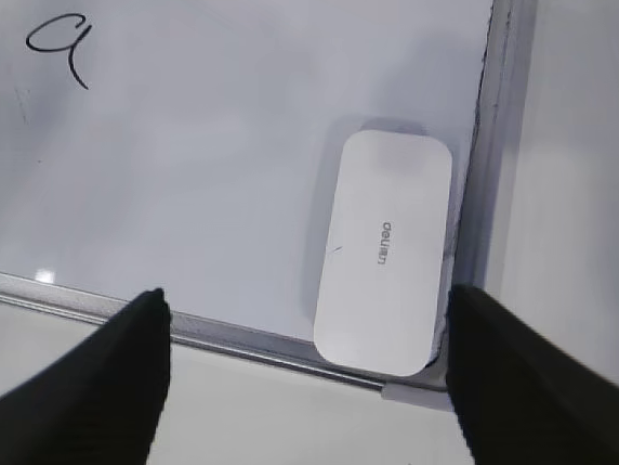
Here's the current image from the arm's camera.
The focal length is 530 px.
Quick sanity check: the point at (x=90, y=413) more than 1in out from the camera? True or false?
true

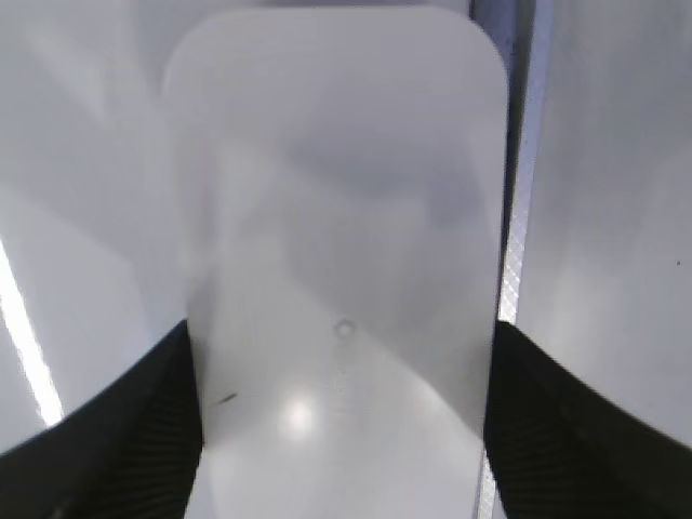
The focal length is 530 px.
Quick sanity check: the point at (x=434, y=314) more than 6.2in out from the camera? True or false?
false

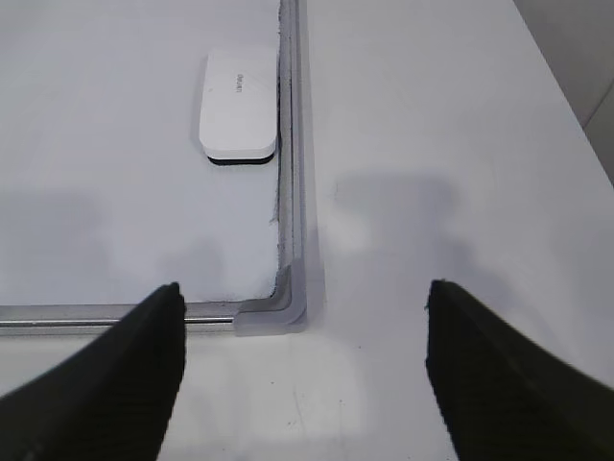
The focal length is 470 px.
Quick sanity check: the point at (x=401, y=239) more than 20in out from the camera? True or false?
false

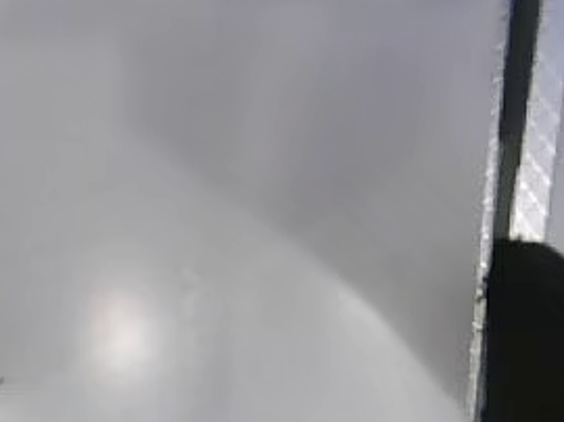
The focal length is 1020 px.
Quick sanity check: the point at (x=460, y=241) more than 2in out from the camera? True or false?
true

